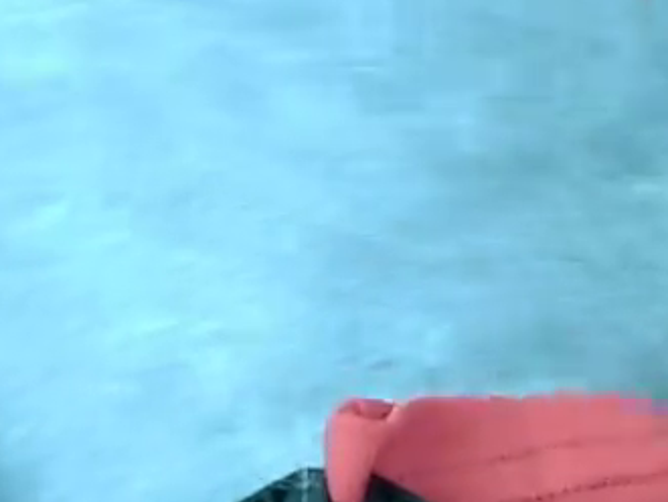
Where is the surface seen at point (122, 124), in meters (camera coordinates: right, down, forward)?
(-0.042, -0.025, 0.188)

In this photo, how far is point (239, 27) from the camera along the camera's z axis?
0.182 m

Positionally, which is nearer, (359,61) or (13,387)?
(359,61)

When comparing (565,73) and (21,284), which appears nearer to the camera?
(565,73)

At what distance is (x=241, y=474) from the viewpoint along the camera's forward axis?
197mm

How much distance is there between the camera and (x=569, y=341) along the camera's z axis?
0.604ft

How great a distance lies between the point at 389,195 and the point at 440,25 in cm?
3.4

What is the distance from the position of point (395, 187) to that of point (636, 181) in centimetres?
4.7

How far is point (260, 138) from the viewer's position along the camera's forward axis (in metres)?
0.185

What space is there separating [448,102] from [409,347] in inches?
1.96

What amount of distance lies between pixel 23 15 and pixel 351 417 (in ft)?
0.348

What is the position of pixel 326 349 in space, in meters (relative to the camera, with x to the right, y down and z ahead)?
(-0.001, 0.020, 0.190)

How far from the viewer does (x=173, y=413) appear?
197mm

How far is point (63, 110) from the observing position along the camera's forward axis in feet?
0.620

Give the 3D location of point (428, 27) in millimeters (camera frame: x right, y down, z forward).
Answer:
(18, -42, 178)

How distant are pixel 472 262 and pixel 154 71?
0.240 feet

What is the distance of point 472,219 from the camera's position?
0.183 meters

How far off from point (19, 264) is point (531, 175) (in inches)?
4.21

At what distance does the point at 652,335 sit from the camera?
0.182 meters

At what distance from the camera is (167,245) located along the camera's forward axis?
0.191 metres

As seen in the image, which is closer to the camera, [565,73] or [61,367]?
[565,73]
